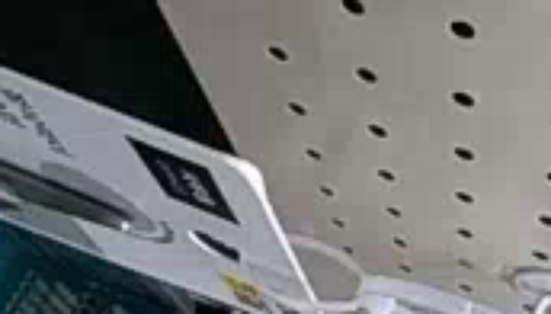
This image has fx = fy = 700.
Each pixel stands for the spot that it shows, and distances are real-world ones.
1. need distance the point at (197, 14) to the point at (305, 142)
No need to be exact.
7 centimeters
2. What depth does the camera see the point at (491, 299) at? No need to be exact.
30 centimeters
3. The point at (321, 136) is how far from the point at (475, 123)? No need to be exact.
6 centimeters
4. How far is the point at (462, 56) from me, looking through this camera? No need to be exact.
17 centimeters
